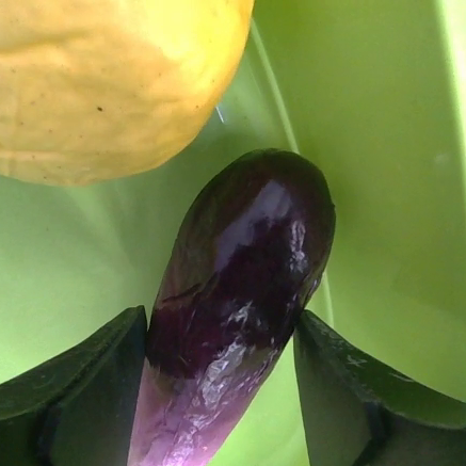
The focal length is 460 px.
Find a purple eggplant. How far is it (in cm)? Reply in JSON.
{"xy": [241, 267], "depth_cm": 11.6}
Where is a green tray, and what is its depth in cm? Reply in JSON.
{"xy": [411, 160], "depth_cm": 9.1}
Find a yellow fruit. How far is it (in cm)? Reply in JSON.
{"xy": [37, 76], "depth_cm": 7.1}
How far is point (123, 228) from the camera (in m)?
0.15
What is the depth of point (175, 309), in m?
0.13
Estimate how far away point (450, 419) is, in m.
0.06
